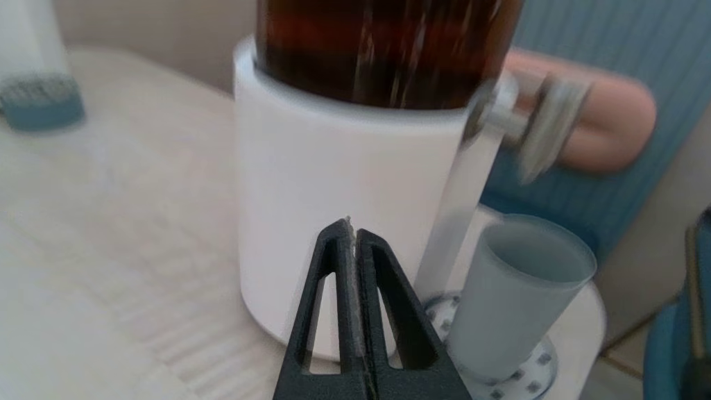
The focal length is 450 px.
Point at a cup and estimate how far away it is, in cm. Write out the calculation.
Location: (496, 325)
Edge pixels: (471, 265), (549, 327)
Apparent span = √((549 - 471)² + (327 - 265)²) = 100 px
Actual span ≈ 6.8 cm
Depth = focal length × actual span / apparent span = 450 × 6.8 / 100 = 30.6 cm
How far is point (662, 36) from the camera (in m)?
0.855
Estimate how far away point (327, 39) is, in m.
0.267
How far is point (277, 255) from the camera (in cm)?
36.9
